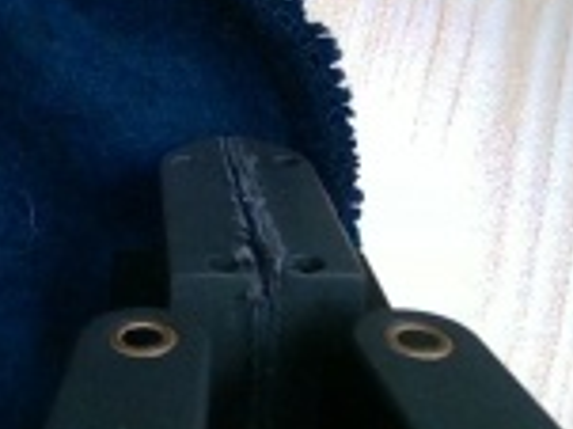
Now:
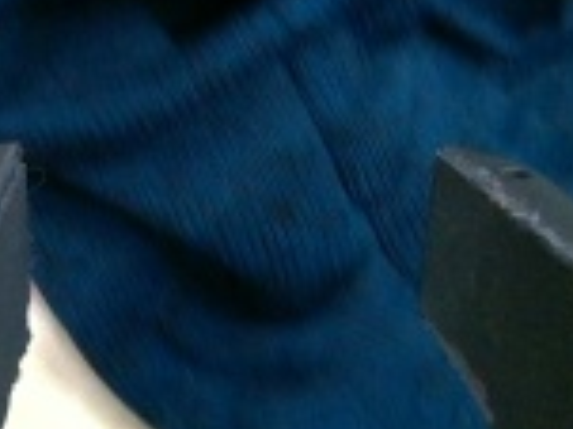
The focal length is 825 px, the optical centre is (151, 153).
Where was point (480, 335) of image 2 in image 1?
on the gripper
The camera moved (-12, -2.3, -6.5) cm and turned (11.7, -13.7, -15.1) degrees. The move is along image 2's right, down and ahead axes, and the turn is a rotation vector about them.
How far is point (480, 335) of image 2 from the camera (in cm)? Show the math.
Match in image 1: it moves with the camera, so can't triangulate
Depth by eye ≈ 8.8 cm
